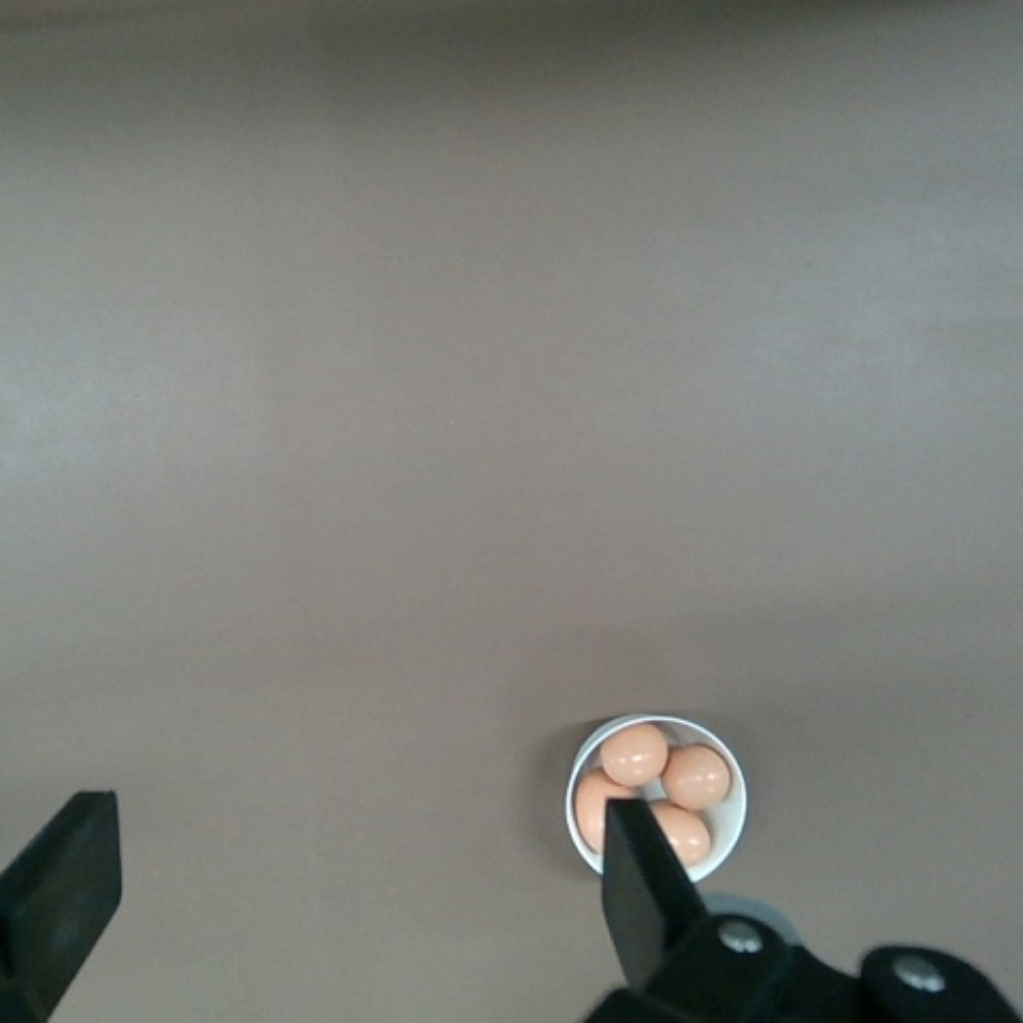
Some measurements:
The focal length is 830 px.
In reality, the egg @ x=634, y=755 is 4.3 cm wide.
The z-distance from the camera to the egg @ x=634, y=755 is 52.5 cm.
